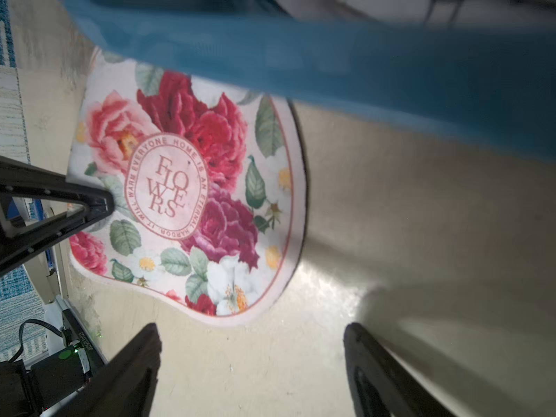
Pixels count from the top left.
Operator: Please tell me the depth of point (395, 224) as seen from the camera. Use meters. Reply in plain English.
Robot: Looking through the camera, point (395, 224) is about 0.095 meters away.
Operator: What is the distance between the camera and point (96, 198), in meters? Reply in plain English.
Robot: Point (96, 198) has a depth from the camera of 0.144 meters.
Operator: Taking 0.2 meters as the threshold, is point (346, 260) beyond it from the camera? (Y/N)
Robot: N.
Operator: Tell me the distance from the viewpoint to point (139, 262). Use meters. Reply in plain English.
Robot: Looking through the camera, point (139, 262) is about 0.165 meters away.
